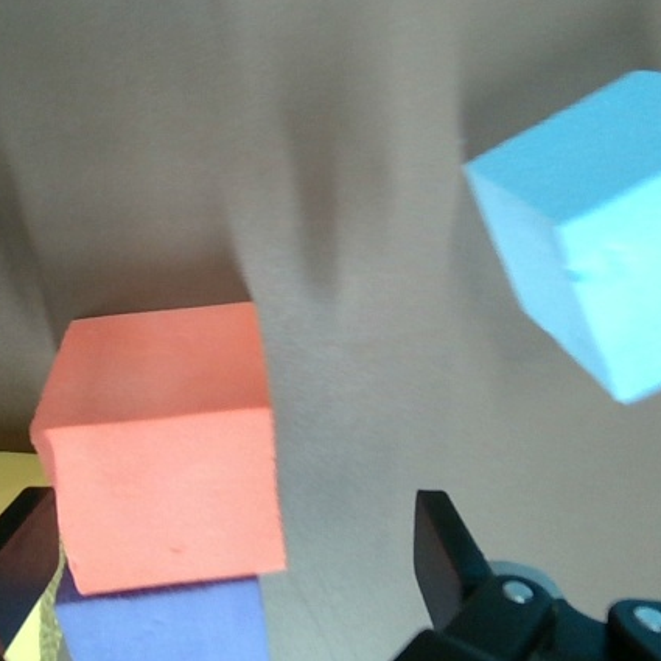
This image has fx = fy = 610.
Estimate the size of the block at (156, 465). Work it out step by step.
Real span: about 8.1 cm
Edge pixels: (138, 314), (171, 585)
Span in the image = sqrt((171 - 138)^2 + (585 - 314)^2) = 273 px
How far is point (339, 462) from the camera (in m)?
0.237
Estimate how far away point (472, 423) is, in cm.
23.5
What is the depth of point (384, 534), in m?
0.256
